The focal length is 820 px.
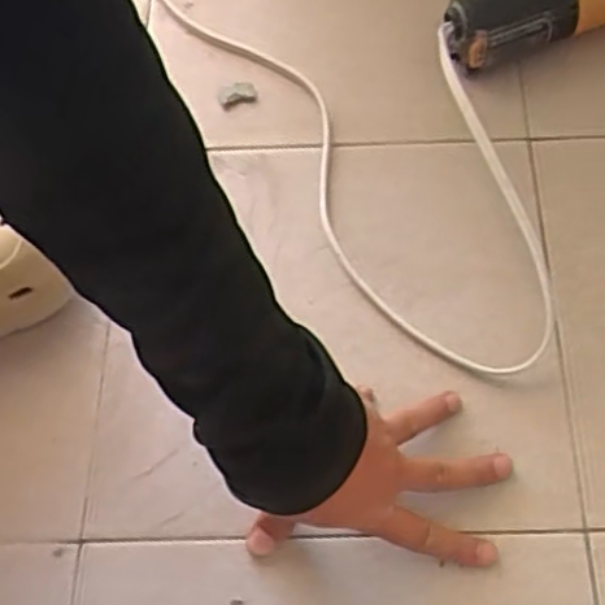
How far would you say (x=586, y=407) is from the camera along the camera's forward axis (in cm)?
49.7

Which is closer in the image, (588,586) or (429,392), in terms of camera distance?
(588,586)

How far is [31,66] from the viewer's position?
28.9cm

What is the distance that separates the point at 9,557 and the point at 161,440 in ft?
0.366

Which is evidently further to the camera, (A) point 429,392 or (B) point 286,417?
(A) point 429,392

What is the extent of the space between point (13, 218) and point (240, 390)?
113 mm

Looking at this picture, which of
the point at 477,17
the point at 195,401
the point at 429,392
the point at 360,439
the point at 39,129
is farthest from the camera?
the point at 477,17

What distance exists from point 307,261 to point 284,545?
0.197 m

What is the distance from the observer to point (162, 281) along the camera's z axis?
0.334m

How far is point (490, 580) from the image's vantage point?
1.479 ft

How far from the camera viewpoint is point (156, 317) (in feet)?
1.105

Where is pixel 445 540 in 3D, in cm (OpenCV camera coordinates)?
(8.2, 13.6, 45.1)

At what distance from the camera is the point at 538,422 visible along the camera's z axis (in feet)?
1.619

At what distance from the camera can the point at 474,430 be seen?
49.8cm

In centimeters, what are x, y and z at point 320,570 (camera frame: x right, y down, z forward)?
(1.0, 15.5, 46.0)

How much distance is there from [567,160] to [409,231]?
0.130m

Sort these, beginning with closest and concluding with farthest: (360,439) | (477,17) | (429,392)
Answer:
(360,439)
(429,392)
(477,17)

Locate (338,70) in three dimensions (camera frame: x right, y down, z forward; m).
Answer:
(0.029, -0.178, 0.656)

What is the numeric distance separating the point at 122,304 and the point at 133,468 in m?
0.197

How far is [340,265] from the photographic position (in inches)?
22.21

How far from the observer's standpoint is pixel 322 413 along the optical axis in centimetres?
37.7

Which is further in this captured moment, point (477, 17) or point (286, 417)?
point (477, 17)

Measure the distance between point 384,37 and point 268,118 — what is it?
0.382 ft
